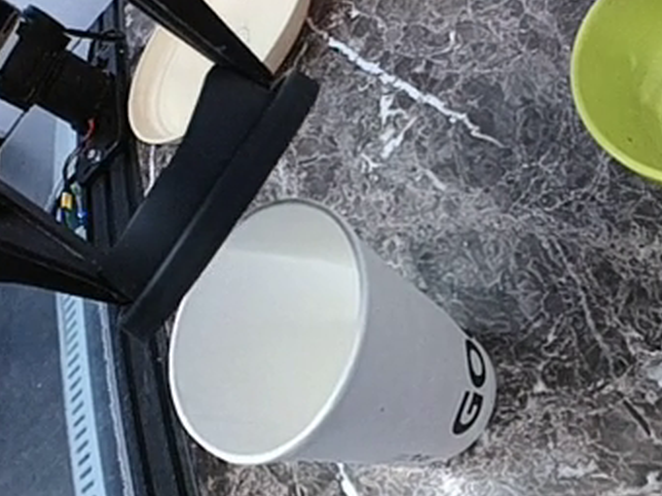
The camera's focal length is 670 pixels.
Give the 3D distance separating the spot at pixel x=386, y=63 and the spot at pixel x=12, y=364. 43.7 centimetres
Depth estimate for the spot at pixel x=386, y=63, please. 39.0 centimetres
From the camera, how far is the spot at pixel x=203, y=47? 16.0 centimetres
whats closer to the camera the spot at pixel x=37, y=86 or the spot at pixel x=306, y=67 the spot at pixel x=306, y=67
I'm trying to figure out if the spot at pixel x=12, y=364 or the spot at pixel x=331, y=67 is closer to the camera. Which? the spot at pixel x=331, y=67
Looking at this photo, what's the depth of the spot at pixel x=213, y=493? 35.1 centimetres
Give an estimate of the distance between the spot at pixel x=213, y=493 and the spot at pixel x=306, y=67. 27.7 centimetres
